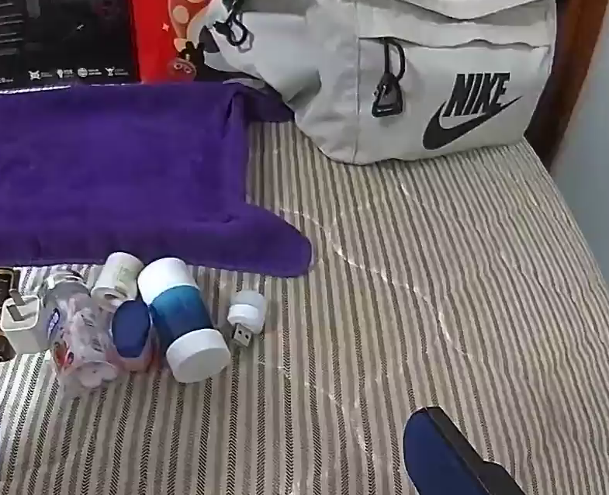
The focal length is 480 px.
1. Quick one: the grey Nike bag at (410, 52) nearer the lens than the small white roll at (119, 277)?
no
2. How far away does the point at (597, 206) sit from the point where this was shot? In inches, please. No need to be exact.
24 inches
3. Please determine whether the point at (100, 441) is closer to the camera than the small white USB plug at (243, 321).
yes
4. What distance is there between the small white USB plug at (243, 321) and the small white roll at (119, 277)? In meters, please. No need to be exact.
0.09 meters
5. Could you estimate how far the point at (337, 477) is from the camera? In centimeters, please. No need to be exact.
25 centimeters
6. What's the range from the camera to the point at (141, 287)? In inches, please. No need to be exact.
11 inches
